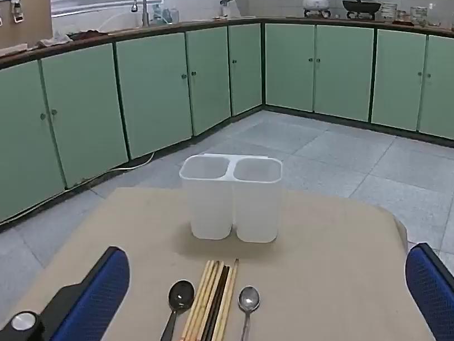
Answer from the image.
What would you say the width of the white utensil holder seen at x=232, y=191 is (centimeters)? ~13.7 cm
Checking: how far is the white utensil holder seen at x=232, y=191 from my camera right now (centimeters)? ~49.2 cm
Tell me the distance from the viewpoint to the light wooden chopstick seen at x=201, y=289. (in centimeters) ~43.4 cm
